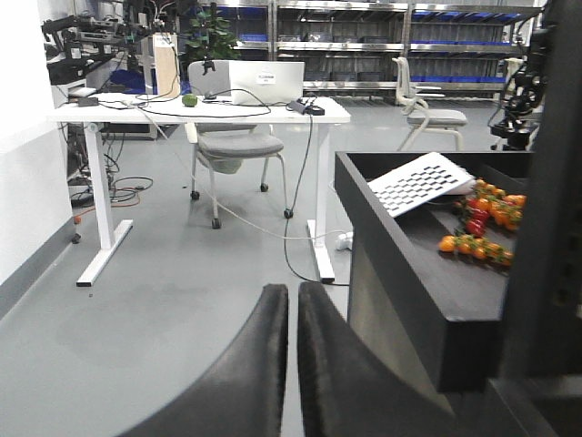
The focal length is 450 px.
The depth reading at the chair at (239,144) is 2.59 meters.
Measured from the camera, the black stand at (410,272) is 0.63 meters away.
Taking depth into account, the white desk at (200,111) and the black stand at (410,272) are 1.43 meters apart.
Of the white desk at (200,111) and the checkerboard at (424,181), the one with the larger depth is the white desk.
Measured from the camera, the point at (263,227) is 2.59 meters away.
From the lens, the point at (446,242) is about 0.81 meters away.
